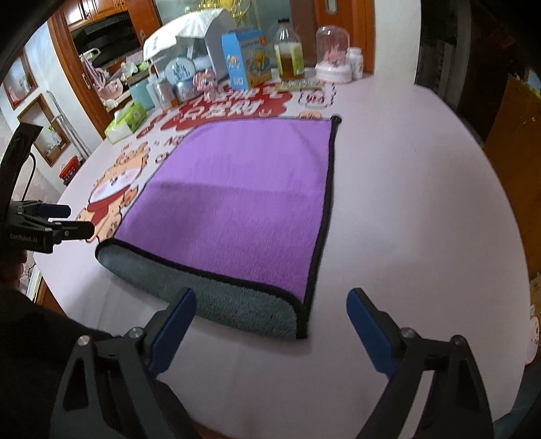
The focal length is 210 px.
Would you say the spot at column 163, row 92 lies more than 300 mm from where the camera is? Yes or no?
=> Yes
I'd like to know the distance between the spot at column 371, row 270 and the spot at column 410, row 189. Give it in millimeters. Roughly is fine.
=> 134 mm
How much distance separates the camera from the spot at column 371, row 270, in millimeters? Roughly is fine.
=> 182 mm
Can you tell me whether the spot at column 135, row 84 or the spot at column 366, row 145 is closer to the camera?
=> The spot at column 366, row 145
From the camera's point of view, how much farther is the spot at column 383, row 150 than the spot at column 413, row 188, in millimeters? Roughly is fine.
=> 43 mm
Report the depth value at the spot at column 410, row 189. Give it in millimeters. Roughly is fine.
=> 223 mm
